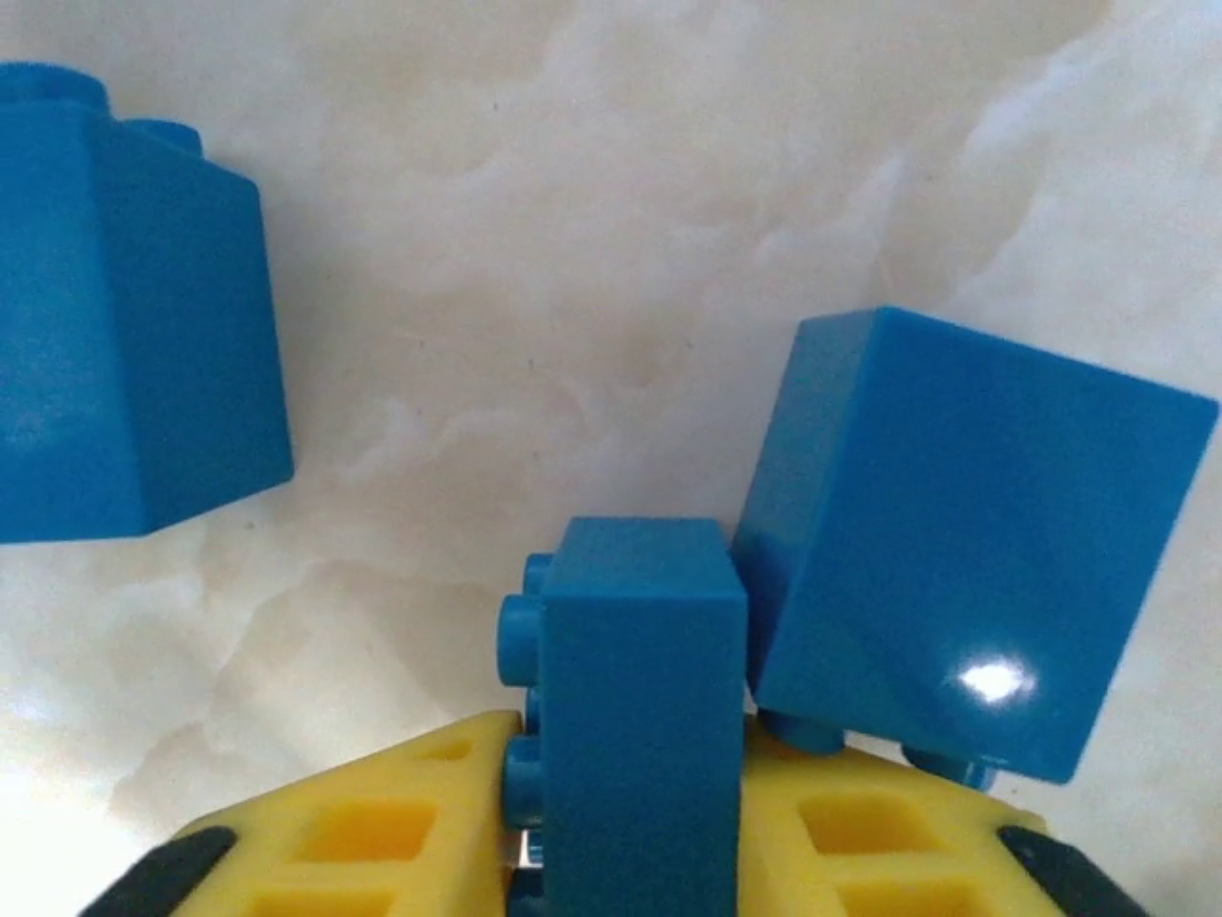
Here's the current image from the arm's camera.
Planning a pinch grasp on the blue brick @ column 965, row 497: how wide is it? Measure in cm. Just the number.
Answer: 4.0
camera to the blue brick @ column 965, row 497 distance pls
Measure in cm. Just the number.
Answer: 6.7
